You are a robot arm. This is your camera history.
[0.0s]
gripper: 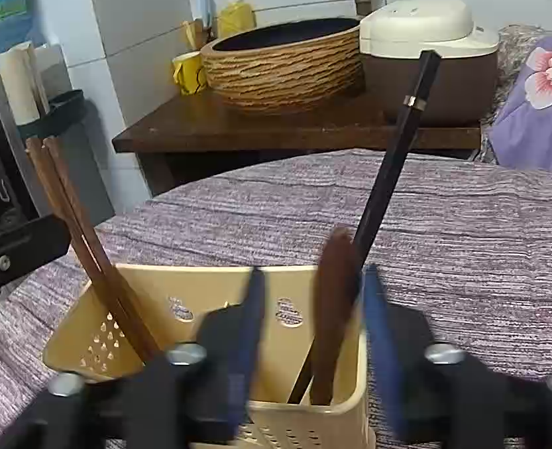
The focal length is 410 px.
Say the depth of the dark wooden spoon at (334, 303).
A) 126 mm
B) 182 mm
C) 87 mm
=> A) 126 mm
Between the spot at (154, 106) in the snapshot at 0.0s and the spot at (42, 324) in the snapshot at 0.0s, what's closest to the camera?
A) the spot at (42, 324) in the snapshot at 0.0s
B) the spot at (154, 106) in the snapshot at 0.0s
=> A) the spot at (42, 324) in the snapshot at 0.0s
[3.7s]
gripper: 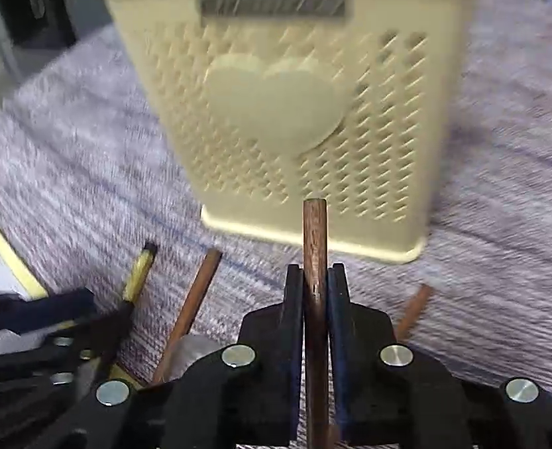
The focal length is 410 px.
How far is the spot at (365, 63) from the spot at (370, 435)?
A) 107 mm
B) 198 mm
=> A) 107 mm
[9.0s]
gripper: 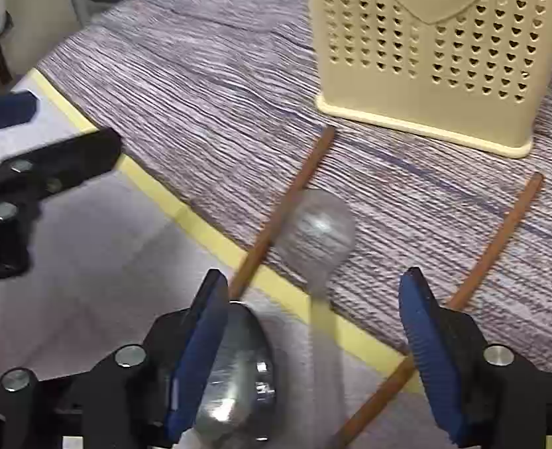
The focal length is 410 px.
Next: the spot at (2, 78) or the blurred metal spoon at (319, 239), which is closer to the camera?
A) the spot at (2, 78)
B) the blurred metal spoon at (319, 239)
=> B) the blurred metal spoon at (319, 239)
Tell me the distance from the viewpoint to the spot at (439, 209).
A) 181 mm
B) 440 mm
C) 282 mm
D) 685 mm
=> A) 181 mm
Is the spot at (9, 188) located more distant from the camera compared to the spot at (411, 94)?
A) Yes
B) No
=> B) No
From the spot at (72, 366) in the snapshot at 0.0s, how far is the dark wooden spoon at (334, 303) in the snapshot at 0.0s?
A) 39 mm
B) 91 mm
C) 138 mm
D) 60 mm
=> C) 138 mm
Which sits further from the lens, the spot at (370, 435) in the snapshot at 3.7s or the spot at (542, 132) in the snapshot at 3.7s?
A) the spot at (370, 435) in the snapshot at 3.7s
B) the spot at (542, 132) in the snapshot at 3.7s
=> B) the spot at (542, 132) in the snapshot at 3.7s
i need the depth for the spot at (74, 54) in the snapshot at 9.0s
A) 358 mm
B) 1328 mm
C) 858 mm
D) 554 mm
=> A) 358 mm
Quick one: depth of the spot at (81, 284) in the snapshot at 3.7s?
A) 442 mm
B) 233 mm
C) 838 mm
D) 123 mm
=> B) 233 mm
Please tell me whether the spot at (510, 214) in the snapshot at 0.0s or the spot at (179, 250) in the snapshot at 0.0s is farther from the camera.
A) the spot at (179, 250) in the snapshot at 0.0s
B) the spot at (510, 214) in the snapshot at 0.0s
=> A) the spot at (179, 250) in the snapshot at 0.0s
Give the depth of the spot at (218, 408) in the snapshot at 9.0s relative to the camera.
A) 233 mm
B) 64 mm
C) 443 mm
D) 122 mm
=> D) 122 mm
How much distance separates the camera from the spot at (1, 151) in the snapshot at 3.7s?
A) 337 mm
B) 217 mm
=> A) 337 mm
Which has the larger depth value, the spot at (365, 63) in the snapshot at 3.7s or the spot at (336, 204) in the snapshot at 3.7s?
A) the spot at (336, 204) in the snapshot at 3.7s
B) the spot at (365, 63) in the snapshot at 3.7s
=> A) the spot at (336, 204) in the snapshot at 3.7s
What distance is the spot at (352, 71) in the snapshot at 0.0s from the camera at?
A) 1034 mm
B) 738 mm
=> B) 738 mm
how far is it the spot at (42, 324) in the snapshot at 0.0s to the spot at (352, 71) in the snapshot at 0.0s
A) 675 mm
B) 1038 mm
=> A) 675 mm
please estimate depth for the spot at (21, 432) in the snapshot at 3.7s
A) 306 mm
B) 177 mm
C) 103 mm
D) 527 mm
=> C) 103 mm
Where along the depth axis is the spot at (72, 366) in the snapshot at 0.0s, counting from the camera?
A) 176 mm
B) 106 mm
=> A) 176 mm
